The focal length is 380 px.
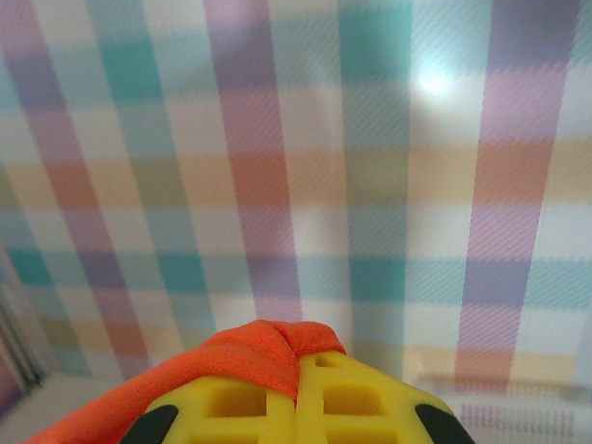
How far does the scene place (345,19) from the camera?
18.50 inches

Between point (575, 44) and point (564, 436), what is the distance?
583 millimetres

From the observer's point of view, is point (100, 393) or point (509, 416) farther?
point (100, 393)

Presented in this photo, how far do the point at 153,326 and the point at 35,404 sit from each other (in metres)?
0.346

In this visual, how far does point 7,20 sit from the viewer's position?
0.555 meters

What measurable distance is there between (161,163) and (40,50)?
0.243 m

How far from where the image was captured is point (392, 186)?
21.57 inches

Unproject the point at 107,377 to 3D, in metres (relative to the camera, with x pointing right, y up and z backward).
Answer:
(-0.440, -0.363, -0.870)

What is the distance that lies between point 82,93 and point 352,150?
1.404 feet

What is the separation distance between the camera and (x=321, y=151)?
1.792 ft

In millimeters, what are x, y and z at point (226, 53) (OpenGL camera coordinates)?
(-96, 231, -514)

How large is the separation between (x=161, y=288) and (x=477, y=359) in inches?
22.92

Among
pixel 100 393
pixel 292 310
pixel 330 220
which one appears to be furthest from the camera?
pixel 100 393

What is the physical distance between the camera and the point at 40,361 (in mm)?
899

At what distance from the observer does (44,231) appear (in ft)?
2.359

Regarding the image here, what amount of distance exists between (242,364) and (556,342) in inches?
27.48

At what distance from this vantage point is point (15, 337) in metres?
0.860

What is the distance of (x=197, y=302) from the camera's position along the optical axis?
718mm

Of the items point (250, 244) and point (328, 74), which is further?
point (250, 244)

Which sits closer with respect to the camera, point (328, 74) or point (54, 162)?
point (328, 74)

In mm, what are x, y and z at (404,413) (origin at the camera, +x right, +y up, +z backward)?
(17, -31, -60)

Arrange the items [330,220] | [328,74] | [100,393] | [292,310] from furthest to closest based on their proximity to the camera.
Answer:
[100,393]
[292,310]
[330,220]
[328,74]

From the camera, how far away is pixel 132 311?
764 millimetres
